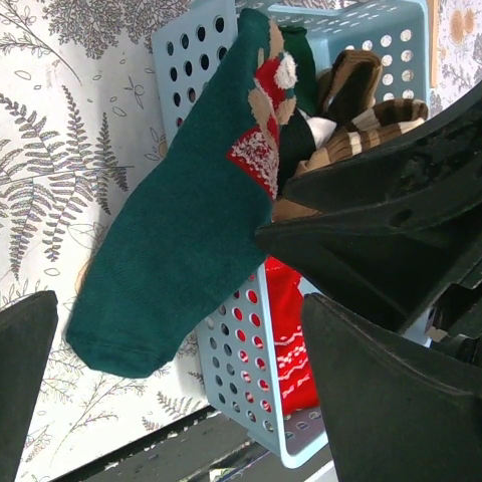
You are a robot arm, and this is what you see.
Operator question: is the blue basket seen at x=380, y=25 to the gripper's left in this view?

no

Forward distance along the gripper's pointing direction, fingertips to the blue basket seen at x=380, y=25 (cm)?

26.9

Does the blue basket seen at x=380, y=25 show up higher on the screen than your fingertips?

yes

